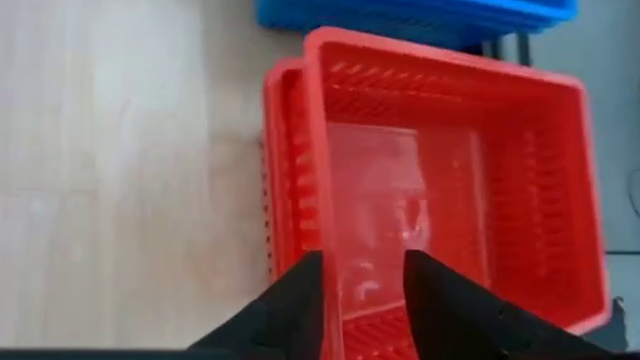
<question>How far away does the spot at pixel (537, 126) sit from the point where this was shot?</question>
<answer>About 20.6 cm</answer>
<question>Would the spot at pixel (294, 216) be farther from the viewpoint than the spot at pixel (372, 191)?</question>
<answer>Nope</answer>
<question>What is the depth value of the spot at pixel (117, 305)?</question>
<answer>About 16.4 cm</answer>
